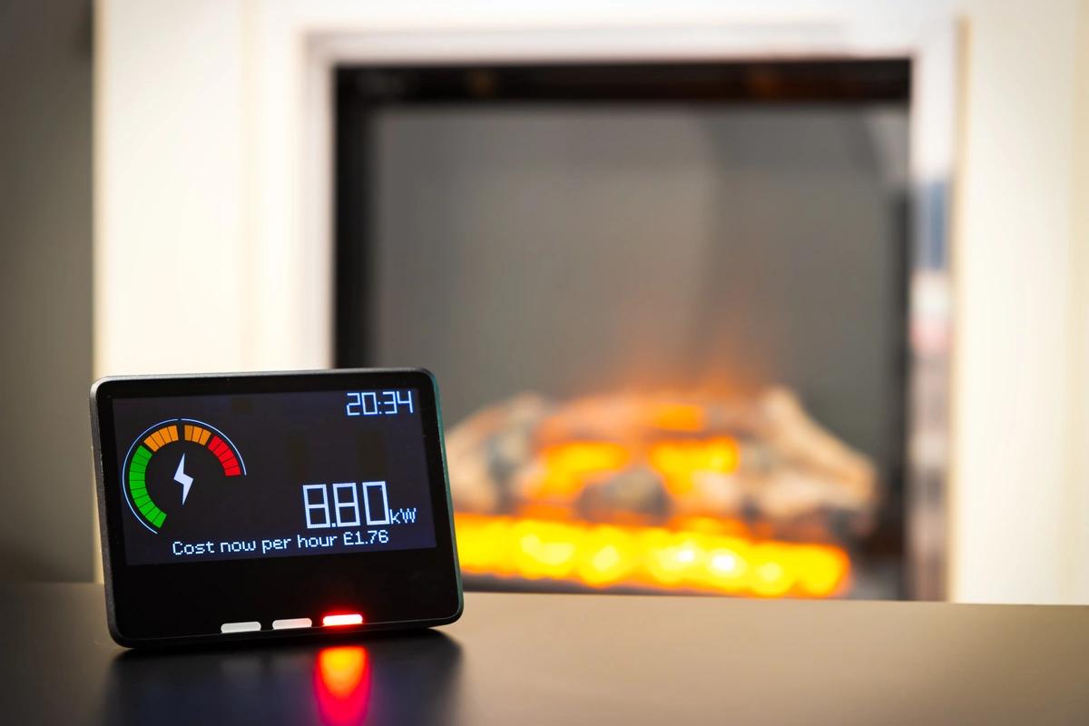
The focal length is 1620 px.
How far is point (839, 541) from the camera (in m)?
1.24
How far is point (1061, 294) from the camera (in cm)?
115.7
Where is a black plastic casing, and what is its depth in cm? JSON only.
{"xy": [273, 578], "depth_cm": 64.6}
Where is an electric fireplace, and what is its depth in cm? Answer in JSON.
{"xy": [643, 311], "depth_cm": 124.9}
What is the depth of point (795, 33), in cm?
118.9
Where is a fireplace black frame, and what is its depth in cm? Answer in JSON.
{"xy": [603, 88], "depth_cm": 124.1}
